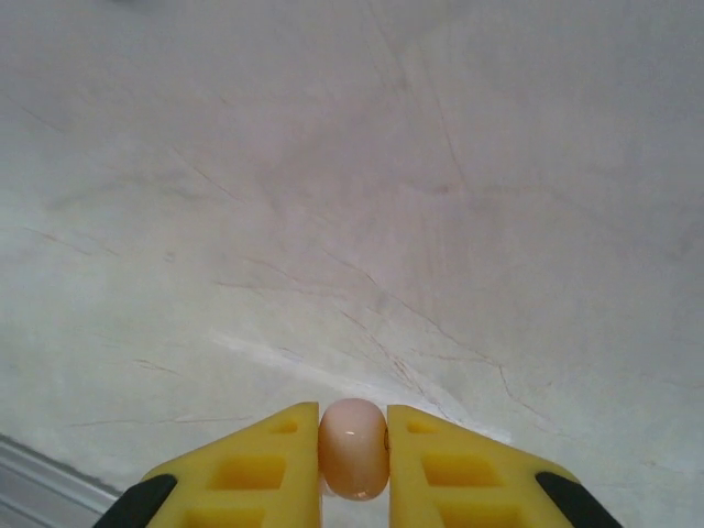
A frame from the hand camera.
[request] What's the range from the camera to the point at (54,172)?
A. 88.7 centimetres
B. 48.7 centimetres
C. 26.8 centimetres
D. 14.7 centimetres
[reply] C
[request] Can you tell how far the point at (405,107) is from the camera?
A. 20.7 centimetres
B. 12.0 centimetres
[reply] A
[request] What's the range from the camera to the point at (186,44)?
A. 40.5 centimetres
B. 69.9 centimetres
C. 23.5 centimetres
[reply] C
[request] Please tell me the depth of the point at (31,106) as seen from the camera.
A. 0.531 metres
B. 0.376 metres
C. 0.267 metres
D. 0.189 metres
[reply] C
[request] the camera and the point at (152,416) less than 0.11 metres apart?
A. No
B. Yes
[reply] A
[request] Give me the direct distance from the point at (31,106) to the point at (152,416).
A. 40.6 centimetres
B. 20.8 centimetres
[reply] B
